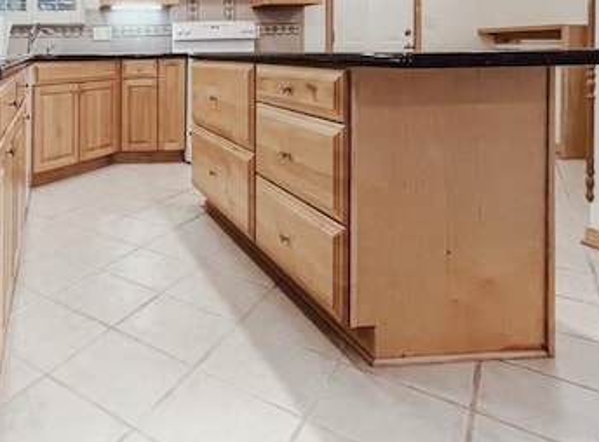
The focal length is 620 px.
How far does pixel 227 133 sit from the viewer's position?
2.71 meters

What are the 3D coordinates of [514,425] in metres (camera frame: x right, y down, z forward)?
(0.47, 0.45, 1.47)

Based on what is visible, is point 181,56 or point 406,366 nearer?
point 406,366

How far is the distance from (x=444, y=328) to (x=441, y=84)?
0.65 meters

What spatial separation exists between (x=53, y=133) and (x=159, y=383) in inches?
115

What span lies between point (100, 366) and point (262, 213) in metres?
0.88

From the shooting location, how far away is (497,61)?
4.81ft

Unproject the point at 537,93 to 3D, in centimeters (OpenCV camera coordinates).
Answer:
(62, -34, 170)

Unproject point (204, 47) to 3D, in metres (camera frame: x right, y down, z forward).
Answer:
(-0.85, -1.54, 5.38)

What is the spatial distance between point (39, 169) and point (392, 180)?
2.99 m

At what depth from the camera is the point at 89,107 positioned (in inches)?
175

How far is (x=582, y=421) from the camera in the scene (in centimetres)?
150

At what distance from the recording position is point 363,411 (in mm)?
1510

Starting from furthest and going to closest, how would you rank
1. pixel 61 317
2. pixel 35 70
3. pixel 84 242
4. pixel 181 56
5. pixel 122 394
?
pixel 181 56 > pixel 35 70 > pixel 84 242 > pixel 61 317 > pixel 122 394

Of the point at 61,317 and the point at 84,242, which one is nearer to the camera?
the point at 61,317

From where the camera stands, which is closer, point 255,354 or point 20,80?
point 255,354

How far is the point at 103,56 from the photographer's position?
14.9ft

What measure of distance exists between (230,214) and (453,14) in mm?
4381

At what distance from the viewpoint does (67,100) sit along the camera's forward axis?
13.7 ft

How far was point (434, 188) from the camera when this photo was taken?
1684mm

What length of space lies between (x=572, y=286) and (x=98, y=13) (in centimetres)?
460

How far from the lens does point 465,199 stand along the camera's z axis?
1709 millimetres

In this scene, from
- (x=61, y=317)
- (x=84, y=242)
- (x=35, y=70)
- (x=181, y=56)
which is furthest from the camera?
(x=181, y=56)
